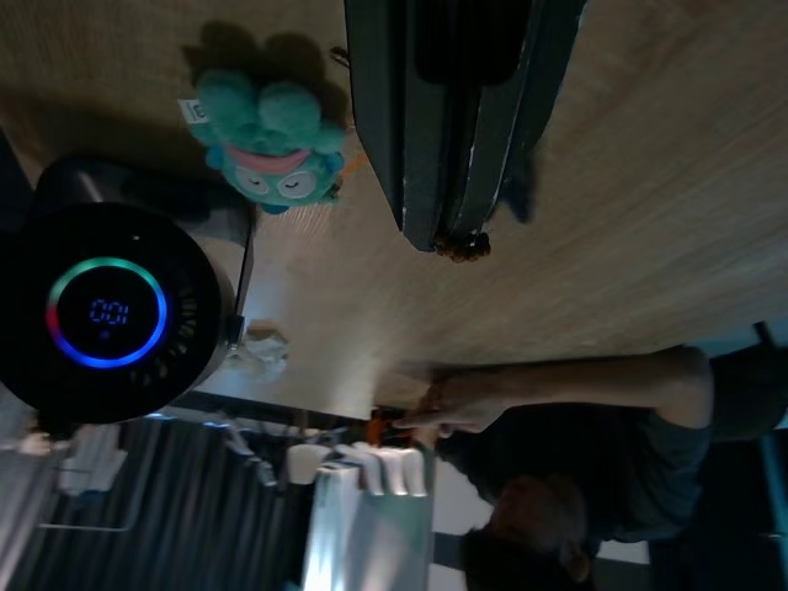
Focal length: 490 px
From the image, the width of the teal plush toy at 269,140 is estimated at 0.082 m.
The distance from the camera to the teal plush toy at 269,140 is 0.249 m.
